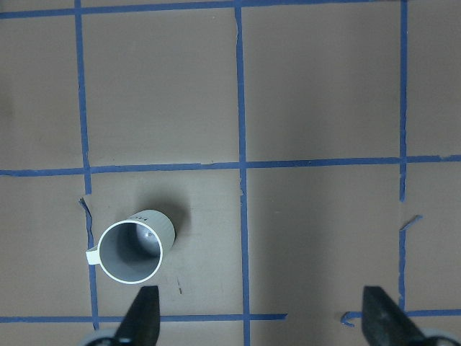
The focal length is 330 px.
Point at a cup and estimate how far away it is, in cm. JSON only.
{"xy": [130, 250], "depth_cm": 49.9}
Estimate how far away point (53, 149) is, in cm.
51.3
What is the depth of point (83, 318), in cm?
53.3
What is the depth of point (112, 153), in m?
0.511
